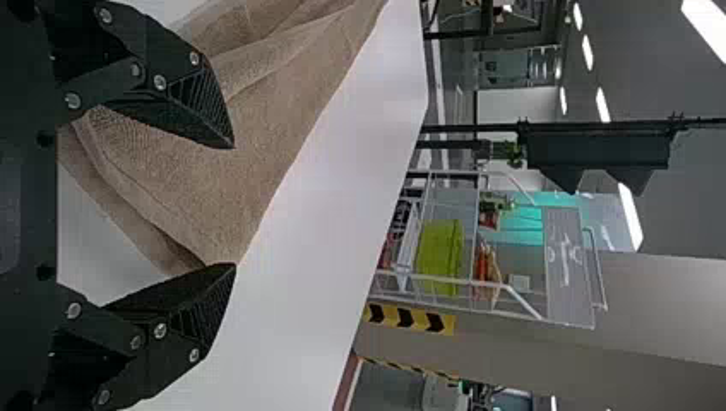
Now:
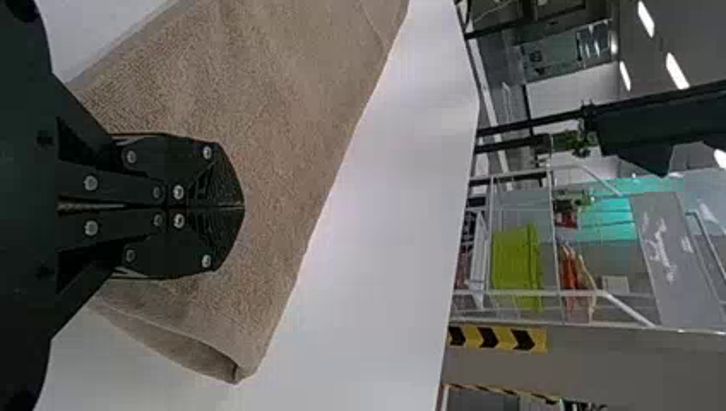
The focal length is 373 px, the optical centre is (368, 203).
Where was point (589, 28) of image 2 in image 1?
[541, 49]
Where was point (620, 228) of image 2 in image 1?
[531, 234]
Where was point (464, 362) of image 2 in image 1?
[381, 338]
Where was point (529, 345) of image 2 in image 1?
[440, 327]
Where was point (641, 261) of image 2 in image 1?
[542, 264]
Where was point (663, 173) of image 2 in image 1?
[572, 192]
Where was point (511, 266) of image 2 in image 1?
[434, 254]
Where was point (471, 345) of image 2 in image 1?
[389, 323]
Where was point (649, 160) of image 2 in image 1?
[564, 178]
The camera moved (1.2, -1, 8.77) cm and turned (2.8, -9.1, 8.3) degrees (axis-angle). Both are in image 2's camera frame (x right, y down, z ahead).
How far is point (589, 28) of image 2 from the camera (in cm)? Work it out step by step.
In image 1: (541, 49)
Lens distortion: small
Corrected for the turn = (541, 49) rotated by (-2.8, 9.1, -8.3) degrees = (589, 29)
Parallax in y = 29 - 28 = 1 px, too small to triangulate
Depth: about 856.7 cm
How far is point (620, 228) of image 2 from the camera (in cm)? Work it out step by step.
In image 1: (531, 234)
Lens distortion: small
Corrected for the turn = (531, 234) rotated by (-2.8, 9.1, -8.3) degrees = (613, 225)
Parallax in x = 613 - 620 = -7 px, too small to triangulate
Depth: about 220.6 cm
